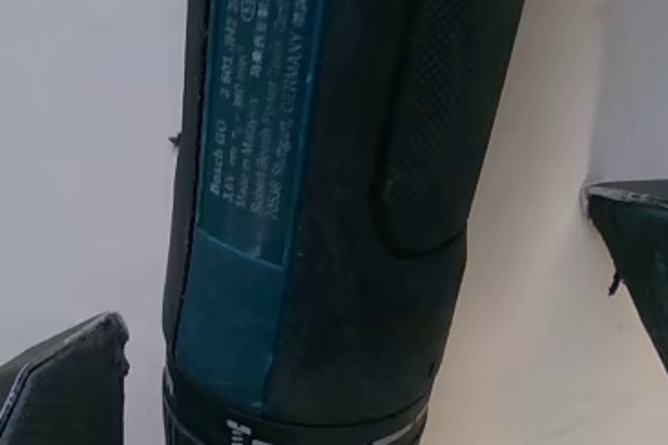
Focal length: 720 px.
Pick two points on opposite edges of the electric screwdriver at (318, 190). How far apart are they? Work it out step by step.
Actual span: about 3.5 cm
Endpoints: (176, 181), (471, 201)
Span in the image = sqrt((471 - 176)^2 + (201 - 181)^2) = 296 px
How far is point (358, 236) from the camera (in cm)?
7.9
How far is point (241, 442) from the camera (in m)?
0.091
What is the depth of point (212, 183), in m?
0.081
